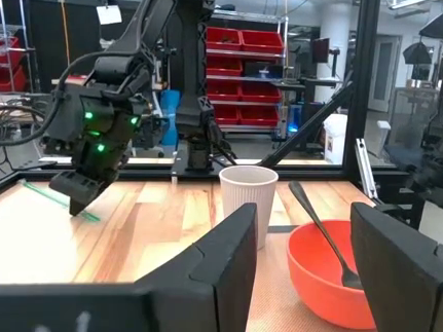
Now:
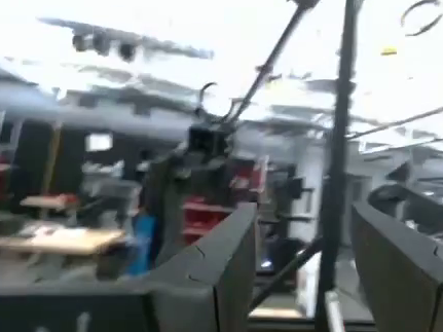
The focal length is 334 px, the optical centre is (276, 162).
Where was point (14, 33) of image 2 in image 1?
out of view
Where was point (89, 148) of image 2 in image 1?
[103, 22]
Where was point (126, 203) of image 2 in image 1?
[149, 77]
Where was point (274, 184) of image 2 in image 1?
[297, 49]
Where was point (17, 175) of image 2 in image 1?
[37, 56]
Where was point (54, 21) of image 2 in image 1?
out of view
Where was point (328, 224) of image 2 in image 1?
[357, 70]
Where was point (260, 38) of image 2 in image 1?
out of view
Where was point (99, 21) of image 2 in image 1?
out of view
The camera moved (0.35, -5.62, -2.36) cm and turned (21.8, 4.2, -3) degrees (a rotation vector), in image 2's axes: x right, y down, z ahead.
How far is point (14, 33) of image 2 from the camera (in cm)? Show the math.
Match in image 1: out of view, so can't triangulate
Depth by eye ≈ 386.3 cm
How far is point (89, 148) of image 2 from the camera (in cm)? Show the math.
Match in image 1: (103, 22)
Lens distortion: small
Corrected for the turn = (103, 22) rotated by (-21.8, -4.2, 3) degrees = (91, 145)
Disparity in y = 145 - 148 = -3 px, too small to triangulate
Depth by eye ≈ 398.0 cm
